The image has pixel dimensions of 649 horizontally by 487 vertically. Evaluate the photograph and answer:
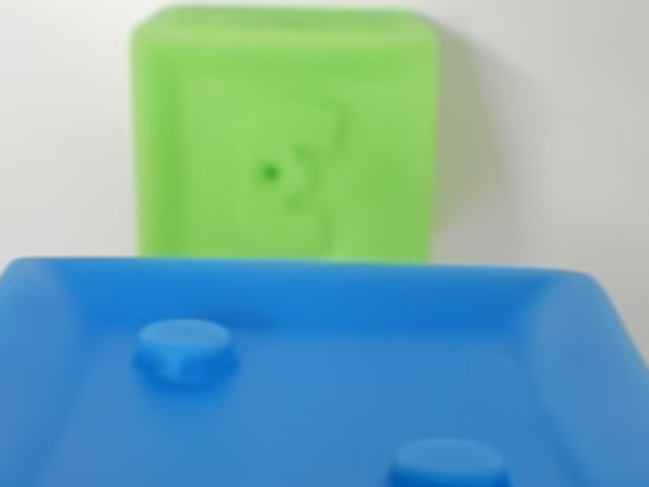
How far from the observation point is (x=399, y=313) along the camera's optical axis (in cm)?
10.4

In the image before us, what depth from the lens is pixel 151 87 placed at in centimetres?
22.1

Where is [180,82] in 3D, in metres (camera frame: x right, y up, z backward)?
(-0.025, 0.028, -0.221)

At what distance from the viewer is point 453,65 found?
270mm

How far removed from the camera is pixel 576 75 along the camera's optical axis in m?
0.270

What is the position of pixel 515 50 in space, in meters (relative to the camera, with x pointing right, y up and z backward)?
(0.041, 0.041, -0.269)

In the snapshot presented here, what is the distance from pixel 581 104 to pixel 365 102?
0.223ft

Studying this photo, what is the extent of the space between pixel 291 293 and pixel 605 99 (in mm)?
183

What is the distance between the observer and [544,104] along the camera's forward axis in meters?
0.272

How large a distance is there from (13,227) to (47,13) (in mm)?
48

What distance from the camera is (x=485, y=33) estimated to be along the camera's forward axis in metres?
0.268

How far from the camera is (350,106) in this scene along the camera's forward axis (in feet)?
0.738

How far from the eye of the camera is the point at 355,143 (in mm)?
227

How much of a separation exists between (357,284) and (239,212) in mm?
129

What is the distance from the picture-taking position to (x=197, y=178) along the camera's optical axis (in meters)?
0.230

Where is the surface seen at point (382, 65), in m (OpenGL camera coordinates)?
(0.010, 0.032, -0.222)

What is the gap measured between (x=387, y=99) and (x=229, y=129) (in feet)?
0.095
